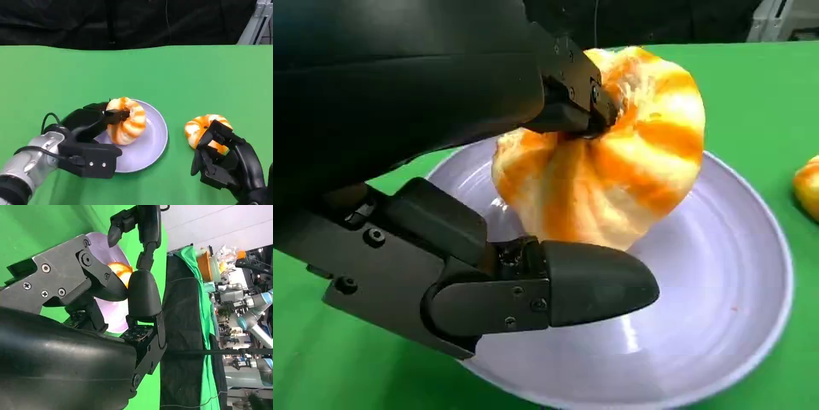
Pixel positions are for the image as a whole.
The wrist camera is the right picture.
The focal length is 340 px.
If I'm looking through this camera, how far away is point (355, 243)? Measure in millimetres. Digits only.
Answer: 77
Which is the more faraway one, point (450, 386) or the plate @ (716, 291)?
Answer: plate @ (716, 291)
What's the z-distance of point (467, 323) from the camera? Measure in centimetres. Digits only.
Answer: 8.8
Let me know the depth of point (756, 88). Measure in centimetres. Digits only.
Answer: 35.7
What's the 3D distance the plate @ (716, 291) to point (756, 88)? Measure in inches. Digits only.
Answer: 11.3
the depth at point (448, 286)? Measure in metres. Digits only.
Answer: 0.084
